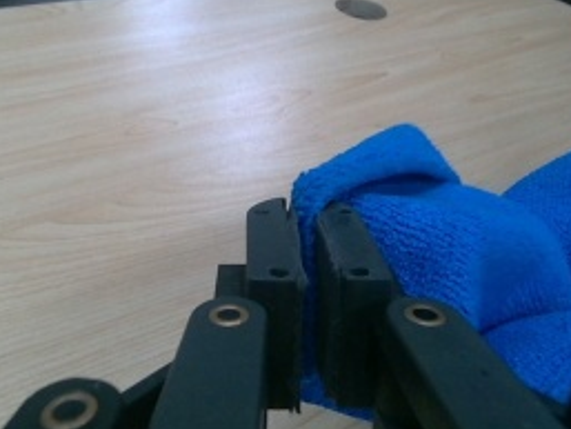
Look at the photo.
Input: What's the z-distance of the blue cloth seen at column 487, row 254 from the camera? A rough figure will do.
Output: The range from the camera to the blue cloth seen at column 487, row 254 is 11 cm.
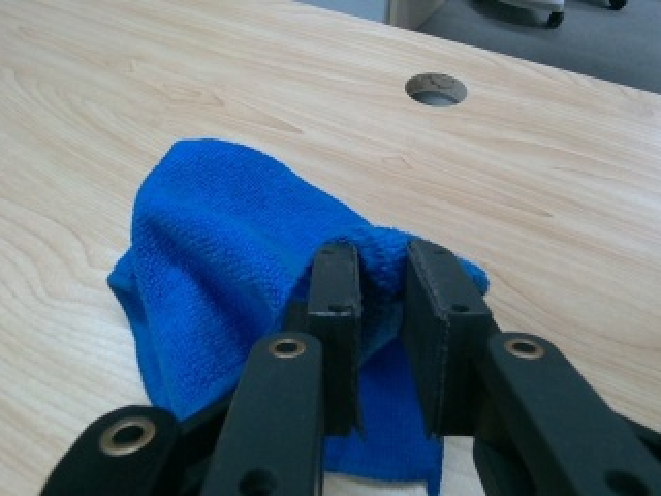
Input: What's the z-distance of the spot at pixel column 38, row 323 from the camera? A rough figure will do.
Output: The range from the camera to the spot at pixel column 38, row 323 is 23 cm.
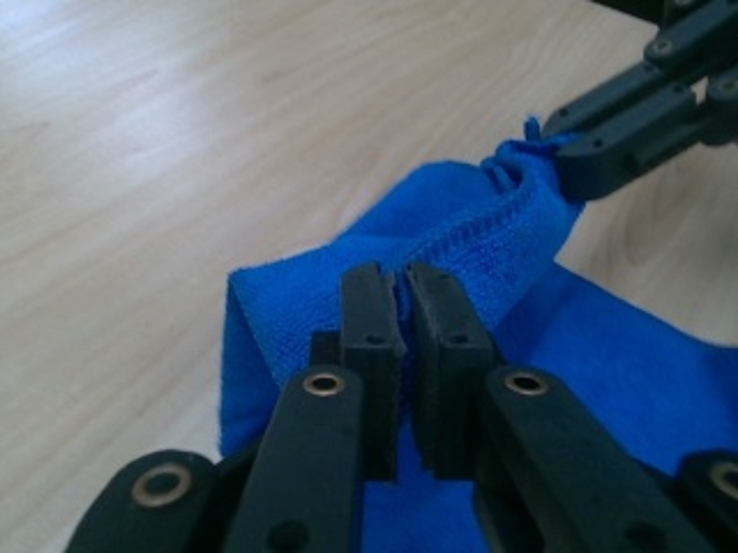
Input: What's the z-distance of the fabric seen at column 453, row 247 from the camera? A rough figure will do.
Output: The range from the camera to the fabric seen at column 453, row 247 is 13 cm.
